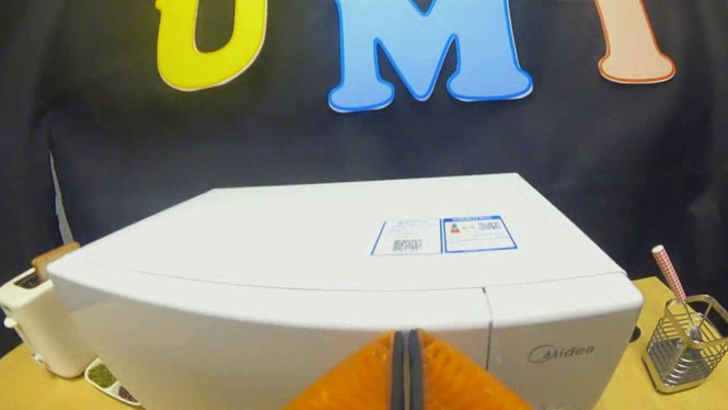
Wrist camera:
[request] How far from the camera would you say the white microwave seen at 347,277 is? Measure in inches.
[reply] ~6.8 inches.
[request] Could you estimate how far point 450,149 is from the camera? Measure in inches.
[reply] ~21.6 inches.
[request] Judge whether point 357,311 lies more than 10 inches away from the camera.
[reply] No.
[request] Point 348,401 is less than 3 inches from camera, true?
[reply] No.
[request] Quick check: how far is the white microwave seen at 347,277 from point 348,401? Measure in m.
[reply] ~0.084 meters.
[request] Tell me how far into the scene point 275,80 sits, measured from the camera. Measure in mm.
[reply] ~585 millimeters.
